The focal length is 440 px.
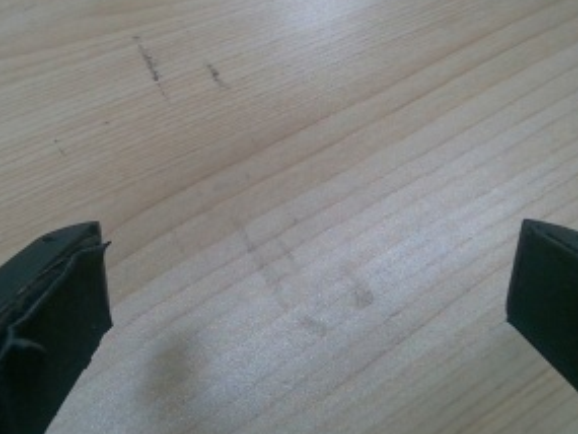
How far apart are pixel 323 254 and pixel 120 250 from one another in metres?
0.063

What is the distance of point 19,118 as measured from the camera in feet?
0.525

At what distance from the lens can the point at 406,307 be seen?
0.126m

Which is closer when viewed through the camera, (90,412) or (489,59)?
(90,412)

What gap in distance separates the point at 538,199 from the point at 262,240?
0.088 meters

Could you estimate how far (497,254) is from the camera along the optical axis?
0.134 meters

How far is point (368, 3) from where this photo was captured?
189 mm

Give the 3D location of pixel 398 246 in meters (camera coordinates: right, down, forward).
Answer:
(0.033, 0.009, 0.135)

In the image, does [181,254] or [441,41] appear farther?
[441,41]

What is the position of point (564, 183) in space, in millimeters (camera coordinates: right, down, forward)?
(88, -11, 146)

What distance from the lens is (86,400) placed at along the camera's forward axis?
114 mm

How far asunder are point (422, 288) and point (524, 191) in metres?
0.049

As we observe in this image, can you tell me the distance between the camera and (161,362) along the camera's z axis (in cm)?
11.9

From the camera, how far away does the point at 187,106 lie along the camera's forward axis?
0.162 meters

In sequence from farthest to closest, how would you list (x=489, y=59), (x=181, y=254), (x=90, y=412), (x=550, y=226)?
(x=489, y=59) → (x=181, y=254) → (x=90, y=412) → (x=550, y=226)

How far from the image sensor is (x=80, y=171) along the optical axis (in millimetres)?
149

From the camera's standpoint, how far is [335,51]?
17.5cm

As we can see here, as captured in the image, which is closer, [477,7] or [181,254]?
[181,254]

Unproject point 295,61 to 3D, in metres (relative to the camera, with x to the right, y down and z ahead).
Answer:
(0.002, -0.061, 0.173)

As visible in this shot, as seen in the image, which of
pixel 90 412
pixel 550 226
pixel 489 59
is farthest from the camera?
pixel 489 59

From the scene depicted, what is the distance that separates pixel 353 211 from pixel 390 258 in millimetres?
19

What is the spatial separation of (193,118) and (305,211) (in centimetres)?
5.6
